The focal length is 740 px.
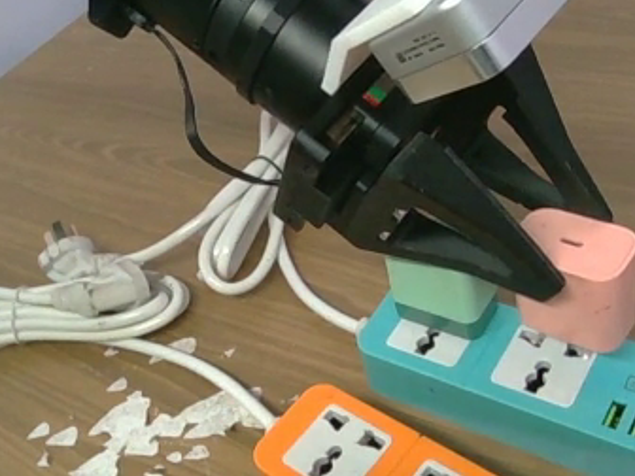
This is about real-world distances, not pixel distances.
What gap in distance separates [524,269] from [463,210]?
0.033 metres

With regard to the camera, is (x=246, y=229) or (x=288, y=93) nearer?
(x=288, y=93)

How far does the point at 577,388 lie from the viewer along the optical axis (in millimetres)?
290

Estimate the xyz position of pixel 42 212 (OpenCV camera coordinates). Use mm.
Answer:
(-201, -19, 533)

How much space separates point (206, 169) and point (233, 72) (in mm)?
252

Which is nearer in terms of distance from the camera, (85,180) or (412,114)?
(412,114)

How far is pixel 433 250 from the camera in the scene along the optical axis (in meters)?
0.276

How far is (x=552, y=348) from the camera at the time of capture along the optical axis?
1.006 ft

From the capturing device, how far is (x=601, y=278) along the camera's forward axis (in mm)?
255

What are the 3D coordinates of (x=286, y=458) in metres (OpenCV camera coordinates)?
(-0.013, 0.089, 0.294)

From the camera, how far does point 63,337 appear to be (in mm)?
411

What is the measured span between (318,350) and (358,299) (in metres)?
0.038

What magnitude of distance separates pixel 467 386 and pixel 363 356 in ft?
0.169

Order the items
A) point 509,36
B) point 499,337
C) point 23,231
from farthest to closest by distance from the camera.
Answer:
point 23,231
point 499,337
point 509,36

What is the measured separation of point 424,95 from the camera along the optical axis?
220 millimetres

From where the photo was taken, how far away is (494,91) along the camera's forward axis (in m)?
0.267

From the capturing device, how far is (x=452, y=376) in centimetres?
30.7

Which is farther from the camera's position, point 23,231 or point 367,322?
point 23,231

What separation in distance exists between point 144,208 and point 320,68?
0.909 feet

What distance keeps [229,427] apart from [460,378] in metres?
0.115

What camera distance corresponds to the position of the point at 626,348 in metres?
0.298

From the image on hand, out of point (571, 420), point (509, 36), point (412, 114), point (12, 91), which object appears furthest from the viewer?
point (12, 91)

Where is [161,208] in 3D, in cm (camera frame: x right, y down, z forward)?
(-10.6, -2.0, 50.1)
